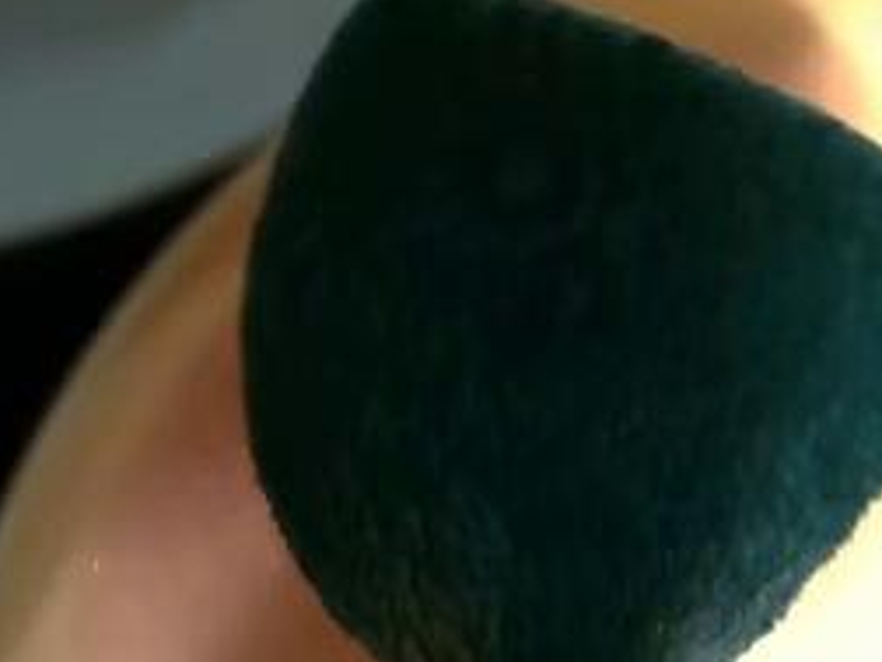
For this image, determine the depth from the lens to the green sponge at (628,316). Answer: 8.5cm
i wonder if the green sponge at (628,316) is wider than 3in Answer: No
